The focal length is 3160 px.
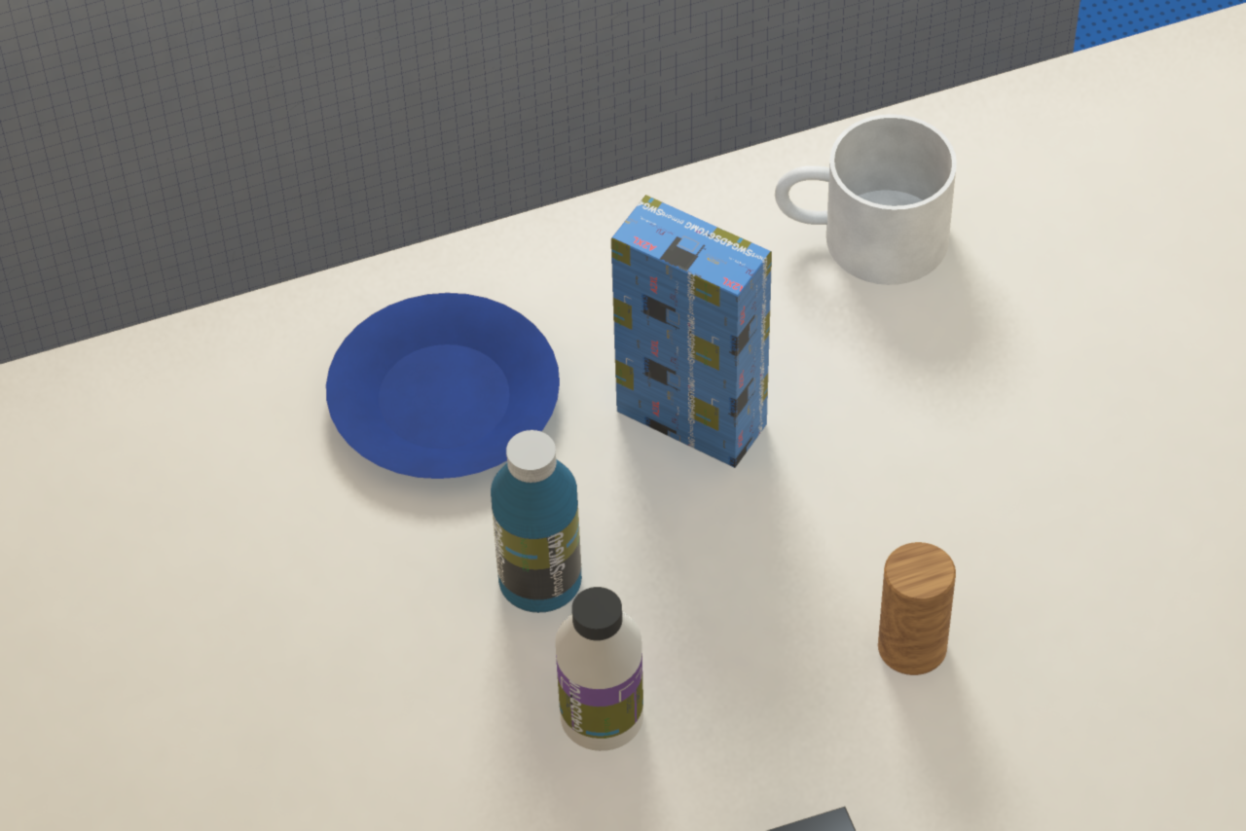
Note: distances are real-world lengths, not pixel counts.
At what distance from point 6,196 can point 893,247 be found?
70.4 centimetres

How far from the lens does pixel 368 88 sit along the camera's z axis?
8.044ft

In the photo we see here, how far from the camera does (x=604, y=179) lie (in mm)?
2638

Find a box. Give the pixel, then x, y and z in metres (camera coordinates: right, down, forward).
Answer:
(691, 329), at (0.043, -0.054, 1.993)

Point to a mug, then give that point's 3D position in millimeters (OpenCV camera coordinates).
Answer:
(883,198), at (183, -152, 2217)

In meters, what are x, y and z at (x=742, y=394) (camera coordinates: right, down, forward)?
(0.077, -0.013, 2.030)

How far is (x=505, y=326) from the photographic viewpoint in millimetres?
2142

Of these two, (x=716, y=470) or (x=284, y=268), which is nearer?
(x=716, y=470)

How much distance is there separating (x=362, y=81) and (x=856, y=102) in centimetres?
46.3

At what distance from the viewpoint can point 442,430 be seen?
2103 millimetres

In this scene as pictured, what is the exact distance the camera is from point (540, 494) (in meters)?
1.933

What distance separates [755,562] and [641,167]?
679mm

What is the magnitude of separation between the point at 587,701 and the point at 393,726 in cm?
13.7

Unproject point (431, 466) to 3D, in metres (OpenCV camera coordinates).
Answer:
(-0.126, 0.034, 2.073)

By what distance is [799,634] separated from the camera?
2006 mm

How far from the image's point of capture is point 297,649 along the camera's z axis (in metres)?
2.006

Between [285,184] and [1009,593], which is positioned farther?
[285,184]

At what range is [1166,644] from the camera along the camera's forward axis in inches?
78.59
